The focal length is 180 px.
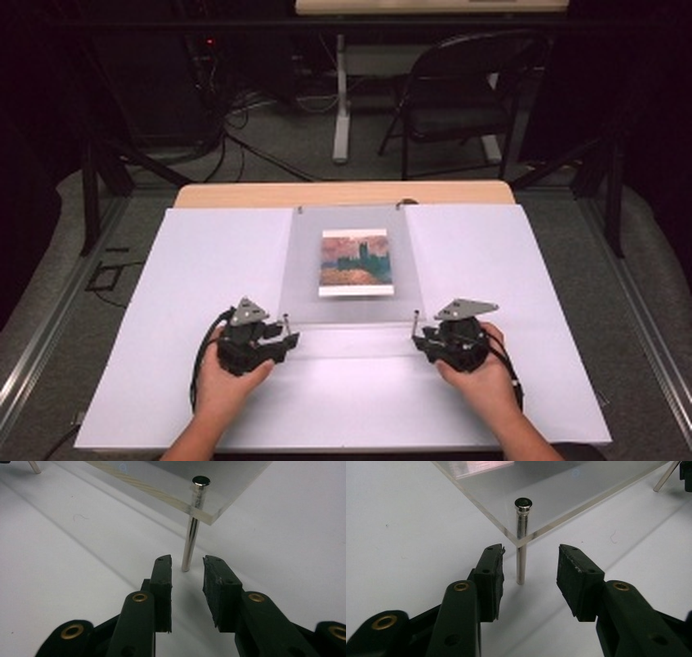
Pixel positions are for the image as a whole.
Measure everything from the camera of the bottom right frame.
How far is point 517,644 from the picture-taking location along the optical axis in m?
0.114

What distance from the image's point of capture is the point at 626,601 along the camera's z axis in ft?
0.204

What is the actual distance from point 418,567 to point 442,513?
0.054m

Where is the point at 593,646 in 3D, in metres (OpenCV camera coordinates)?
(0.050, 0.060, 0.120)

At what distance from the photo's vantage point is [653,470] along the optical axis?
23.2 centimetres

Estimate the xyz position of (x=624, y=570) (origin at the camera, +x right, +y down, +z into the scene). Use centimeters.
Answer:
(9.1, 0.9, 15.4)

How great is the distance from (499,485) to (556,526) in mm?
75

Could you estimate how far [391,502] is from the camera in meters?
0.155

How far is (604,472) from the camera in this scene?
0.719 feet

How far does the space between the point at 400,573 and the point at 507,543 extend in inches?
3.22

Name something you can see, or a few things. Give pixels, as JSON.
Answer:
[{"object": "near-corner pin", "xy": [521, 547]}]

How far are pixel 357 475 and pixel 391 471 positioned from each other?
0.089 feet

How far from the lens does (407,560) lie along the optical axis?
0.131 m

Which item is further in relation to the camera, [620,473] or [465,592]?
[620,473]

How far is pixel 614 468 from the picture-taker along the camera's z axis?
0.227m

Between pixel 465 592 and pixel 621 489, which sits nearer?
pixel 465 592

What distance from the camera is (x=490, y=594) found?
75 millimetres

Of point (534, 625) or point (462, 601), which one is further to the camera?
point (534, 625)
